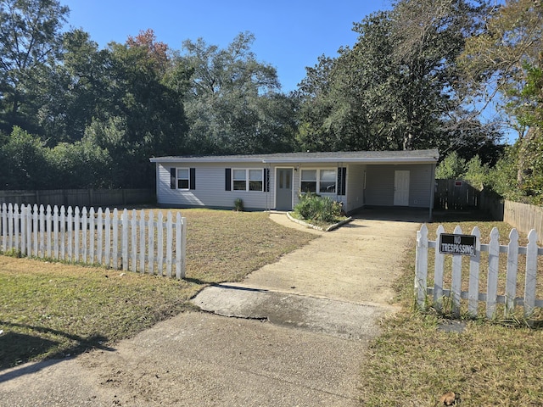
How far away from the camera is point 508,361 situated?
3057 millimetres

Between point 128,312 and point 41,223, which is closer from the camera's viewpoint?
point 128,312

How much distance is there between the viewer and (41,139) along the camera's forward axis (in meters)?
27.8

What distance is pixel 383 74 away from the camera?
23.3 meters

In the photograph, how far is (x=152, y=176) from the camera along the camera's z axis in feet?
80.2

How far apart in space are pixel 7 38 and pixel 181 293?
36.6 m

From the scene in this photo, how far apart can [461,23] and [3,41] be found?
114 ft

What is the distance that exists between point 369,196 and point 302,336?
17.9 meters

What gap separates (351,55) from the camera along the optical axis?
25.5 m

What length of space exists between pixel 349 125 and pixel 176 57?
20.8 meters

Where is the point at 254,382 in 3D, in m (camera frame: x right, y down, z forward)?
(-0.13, 1.41, 2.83)

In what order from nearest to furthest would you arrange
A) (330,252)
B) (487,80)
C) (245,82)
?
(330,252), (487,80), (245,82)

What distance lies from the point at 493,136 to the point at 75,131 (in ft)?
103

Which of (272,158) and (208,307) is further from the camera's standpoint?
(272,158)

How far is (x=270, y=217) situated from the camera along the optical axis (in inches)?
592

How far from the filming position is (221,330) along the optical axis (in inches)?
150

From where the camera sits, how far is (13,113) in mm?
28500

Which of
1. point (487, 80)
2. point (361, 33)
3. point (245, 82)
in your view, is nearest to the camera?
point (487, 80)

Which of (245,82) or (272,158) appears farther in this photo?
(245,82)

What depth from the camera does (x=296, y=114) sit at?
30.9 metres

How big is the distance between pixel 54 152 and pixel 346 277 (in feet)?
58.3

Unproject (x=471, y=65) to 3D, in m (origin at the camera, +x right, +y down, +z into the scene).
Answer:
(7.94, -5.48, 14.34)

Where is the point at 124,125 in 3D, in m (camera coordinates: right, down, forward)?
(-9.45, -5.04, 23.14)
